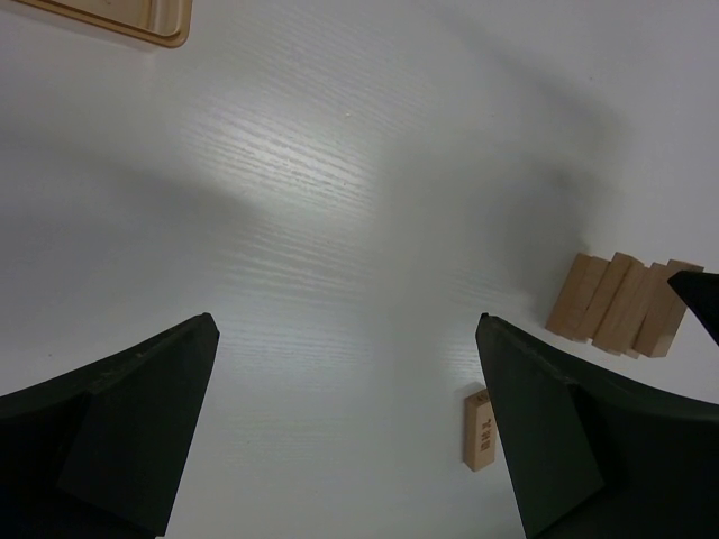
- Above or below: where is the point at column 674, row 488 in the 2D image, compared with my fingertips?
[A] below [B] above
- [A]
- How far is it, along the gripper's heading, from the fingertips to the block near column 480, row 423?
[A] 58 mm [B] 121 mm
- [A]
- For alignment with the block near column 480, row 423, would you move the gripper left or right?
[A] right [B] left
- [A]
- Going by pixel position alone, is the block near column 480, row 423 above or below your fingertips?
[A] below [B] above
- [A]
